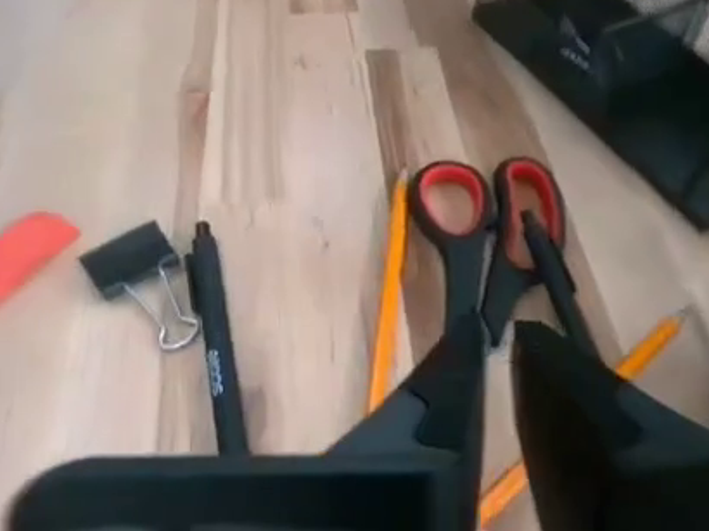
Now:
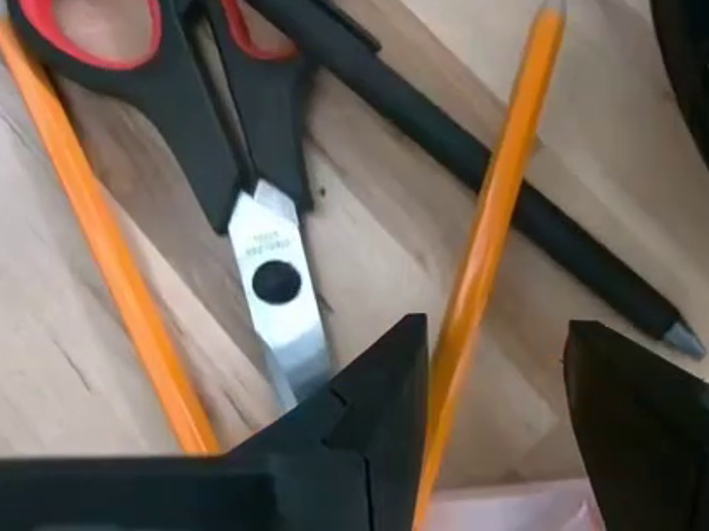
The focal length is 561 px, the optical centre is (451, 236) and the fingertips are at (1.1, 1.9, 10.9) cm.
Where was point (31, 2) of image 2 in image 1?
[423, 185]
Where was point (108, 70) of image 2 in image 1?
[437, 228]
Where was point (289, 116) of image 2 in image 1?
[512, 296]
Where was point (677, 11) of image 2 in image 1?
out of view
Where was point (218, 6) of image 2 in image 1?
[506, 231]
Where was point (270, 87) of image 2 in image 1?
[509, 278]
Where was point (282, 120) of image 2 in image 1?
[508, 295]
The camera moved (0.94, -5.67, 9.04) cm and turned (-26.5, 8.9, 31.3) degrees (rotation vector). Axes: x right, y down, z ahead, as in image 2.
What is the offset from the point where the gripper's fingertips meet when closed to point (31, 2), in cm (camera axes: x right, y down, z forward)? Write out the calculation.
Same point in image 1: (423, 185)
Lens distortion: small
Without the rotation = (423, 185) rotated by (26.5, -8.9, -31.3) degrees = (220, -46)
Disparity in x = 220 - 31 = 189 px
Pixels from centre = 220 - 451 = -231 px
Depth = (focal length · move right - pixels from centre · move ahead) / disparity = (561 · 0.94 - (-231) · 9.04) / 189 = (527.34 - (-2088.24)) / 189 = 2615.58 / 189 = 13.8 cm
Right of the camera ≈ -10.5 cm
Down from the camera ≈ -5.9 cm
Offset = (right, down, depth) - fingertips = (-10.5, -5.9, 13.8) - (1.1, 1.9, 10.9) = (-11.6, -7.8, 2.9) cm
Would the fingertips close on that exact spot? no
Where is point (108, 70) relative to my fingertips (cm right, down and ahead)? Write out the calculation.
Same point in image 1: (437, 228)
Lens distortion: small
Without the rotation = (437, 228) rotated by (26.5, -8.9, -31.3) degrees = (266, -6)
Disparity in x = 266 - 108 = 158 px
Pixels from centre = 266 - 451 = -185 px
Depth = (focal length · move right - pixels from centre · move ahead) / disparity = (561 · 0.94 - (-185) · 9.04) / 158 = (527.34 - (-1672.4)) / 158 = 2199.74 / 158 = 13.9 cm
Right of the camera = (x - centre x) · depth / focal length = (108 - 451) · 13.9 / 561 = -8.5 cm
Down from the camera = (y - centre y) · depth / focal length = (70 - 236) · 13.9 / 561 = -4.1 cm
Offset = (right, down, depth) - fingertips = (-8.5, -4.1, 13.9) - (1.1, 1.9, 10.9) = (-9.6, -6.0, 3.0) cm
Would the fingertips close on that exact spot? no
